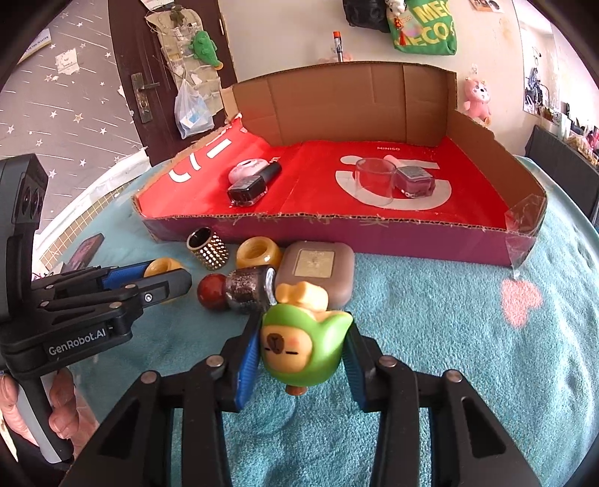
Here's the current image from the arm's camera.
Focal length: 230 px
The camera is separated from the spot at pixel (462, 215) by 17.2cm.
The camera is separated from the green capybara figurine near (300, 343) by 8.5cm.
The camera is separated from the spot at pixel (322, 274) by 13.8cm.
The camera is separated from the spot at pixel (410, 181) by 19.3cm.
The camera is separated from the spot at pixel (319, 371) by 8.6cm.
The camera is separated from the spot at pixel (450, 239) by 12.3cm.
